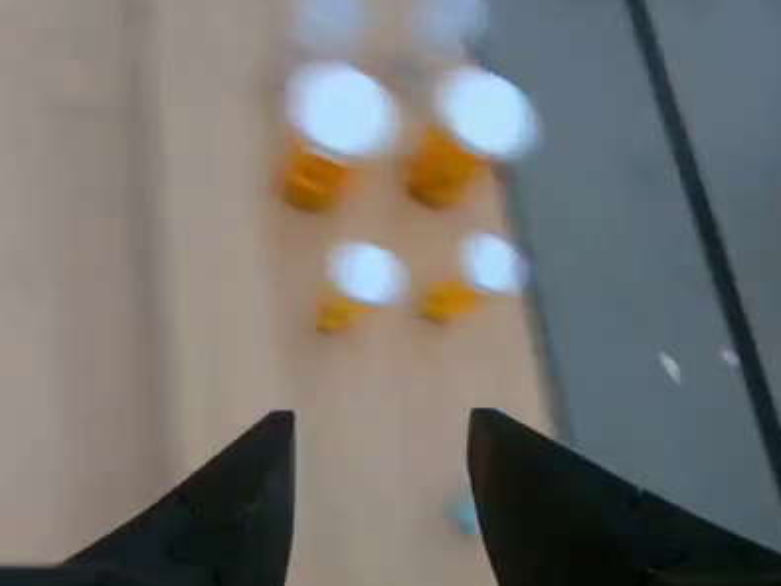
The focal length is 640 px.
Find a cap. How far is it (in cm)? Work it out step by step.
Position in the image: (485, 111)
Edges: (449, 75), (524, 151)
Apparent span = sqrt((524 - 449)^2 + (151 - 75)^2) = 107 px
Actual span: about 5.0 cm
Depth = focal length * actual span / apparent span = 640 * 5.0 / 107 = 29.9 cm
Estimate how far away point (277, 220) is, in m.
0.33
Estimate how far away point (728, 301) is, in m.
1.54
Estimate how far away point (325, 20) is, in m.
0.30
